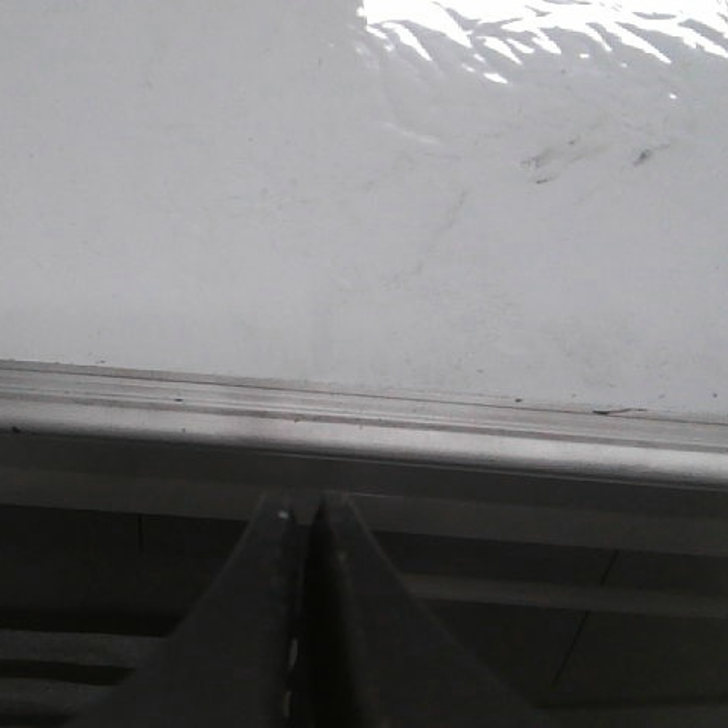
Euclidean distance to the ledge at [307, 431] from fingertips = 3.2 in
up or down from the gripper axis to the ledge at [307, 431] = down
